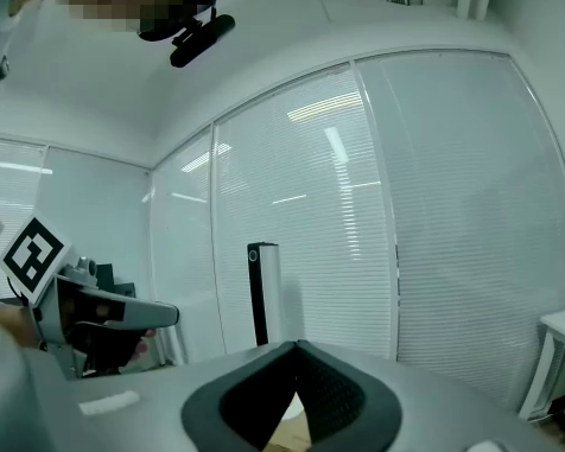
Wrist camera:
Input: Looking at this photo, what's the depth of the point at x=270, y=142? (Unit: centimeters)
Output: 116
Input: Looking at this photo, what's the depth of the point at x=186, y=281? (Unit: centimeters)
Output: 144
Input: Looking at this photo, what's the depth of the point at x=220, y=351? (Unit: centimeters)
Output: 120
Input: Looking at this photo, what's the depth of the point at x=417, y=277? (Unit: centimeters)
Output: 68
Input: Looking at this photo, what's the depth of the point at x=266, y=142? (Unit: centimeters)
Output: 118
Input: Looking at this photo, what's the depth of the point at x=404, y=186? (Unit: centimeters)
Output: 76
